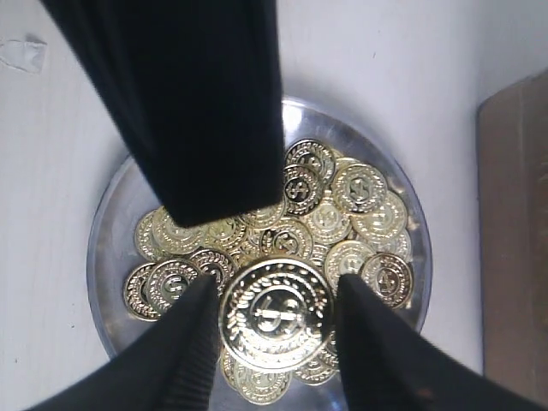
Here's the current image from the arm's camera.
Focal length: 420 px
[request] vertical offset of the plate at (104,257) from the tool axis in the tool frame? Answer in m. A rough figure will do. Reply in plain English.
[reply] The gripper should go 0.05 metres down.
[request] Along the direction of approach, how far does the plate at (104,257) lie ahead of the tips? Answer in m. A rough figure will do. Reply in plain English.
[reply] Roughly 0.12 metres.
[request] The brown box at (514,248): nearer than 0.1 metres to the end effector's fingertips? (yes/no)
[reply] No
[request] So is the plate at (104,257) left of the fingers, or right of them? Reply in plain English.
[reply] It's left for the plate at (104,257).
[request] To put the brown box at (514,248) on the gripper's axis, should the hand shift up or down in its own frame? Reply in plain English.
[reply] Move the gripper down.
